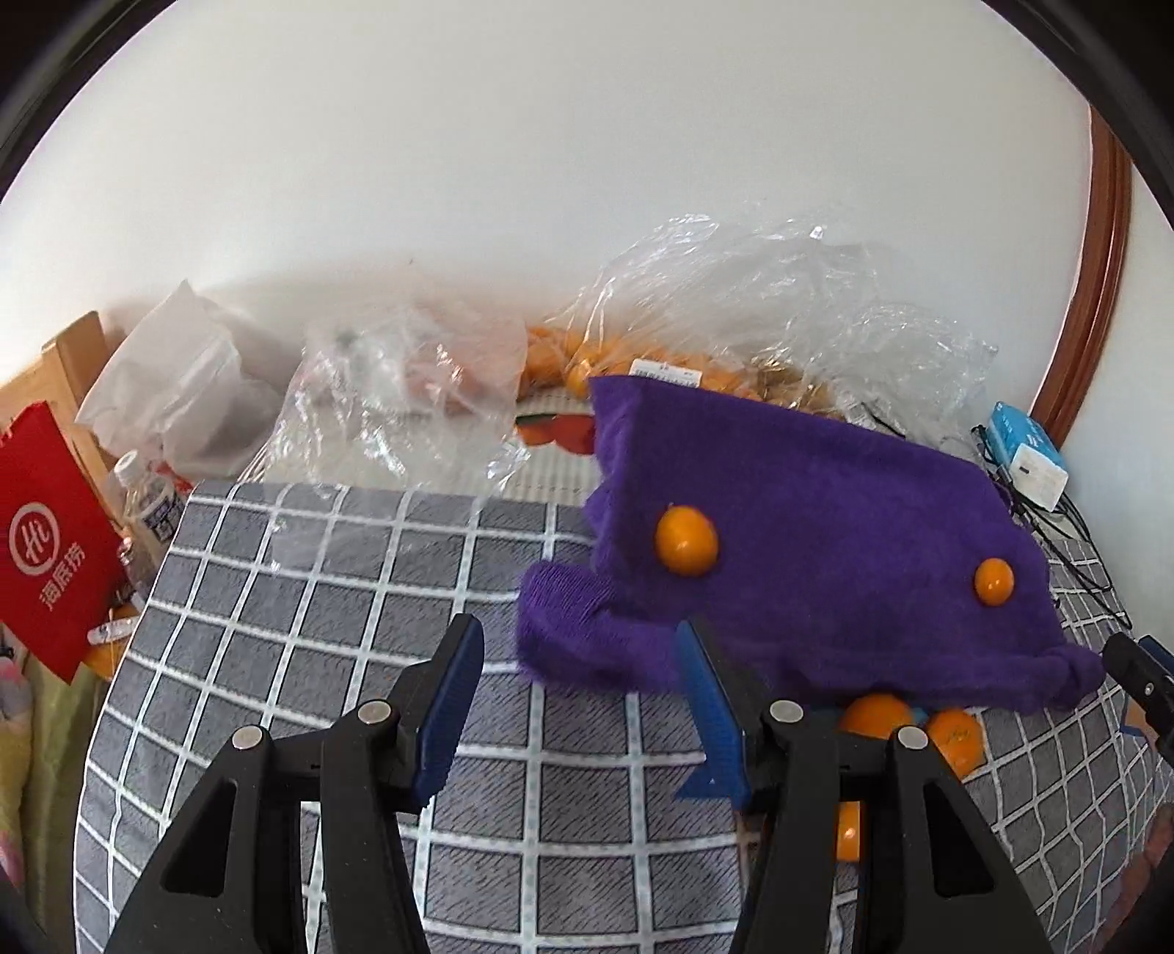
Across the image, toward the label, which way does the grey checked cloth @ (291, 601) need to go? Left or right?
Right.
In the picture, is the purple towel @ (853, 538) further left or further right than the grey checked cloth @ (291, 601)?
Right.
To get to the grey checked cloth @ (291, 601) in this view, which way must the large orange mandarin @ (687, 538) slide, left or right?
Left.
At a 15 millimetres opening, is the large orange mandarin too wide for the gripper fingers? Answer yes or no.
Yes.
